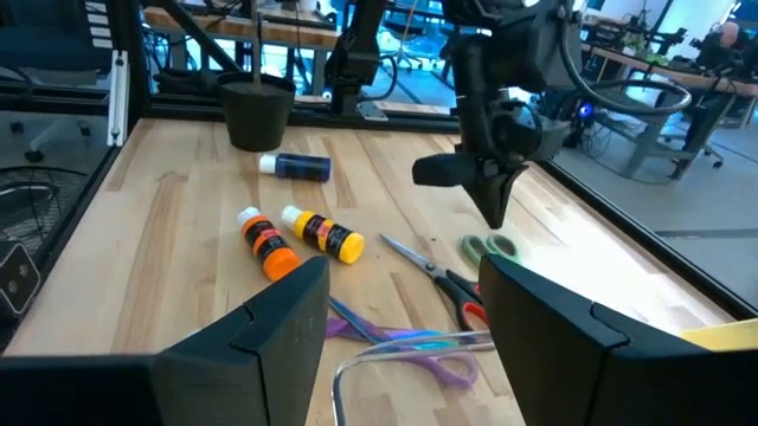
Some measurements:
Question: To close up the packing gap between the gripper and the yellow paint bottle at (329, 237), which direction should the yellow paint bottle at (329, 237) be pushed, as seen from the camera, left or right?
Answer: right

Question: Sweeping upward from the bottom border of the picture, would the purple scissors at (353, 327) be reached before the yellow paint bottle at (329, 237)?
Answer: yes

